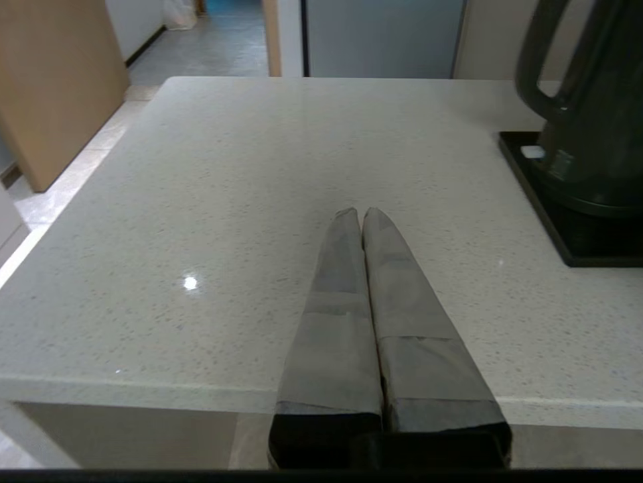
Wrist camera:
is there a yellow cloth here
nope

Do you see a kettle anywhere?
yep

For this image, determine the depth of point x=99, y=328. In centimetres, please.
The z-distance from the camera to point x=99, y=328 is 37.5 centimetres.

